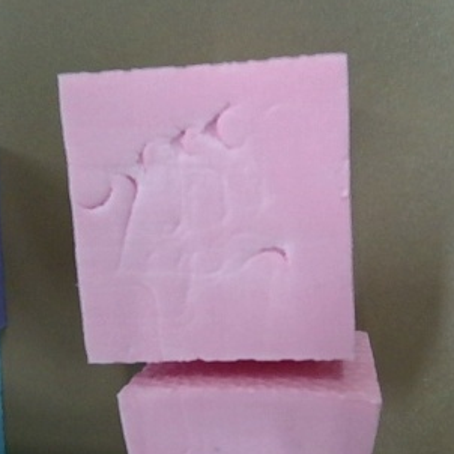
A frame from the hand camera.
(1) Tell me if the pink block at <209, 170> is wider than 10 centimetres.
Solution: No.
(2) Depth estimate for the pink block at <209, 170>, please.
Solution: About 11.5 centimetres.
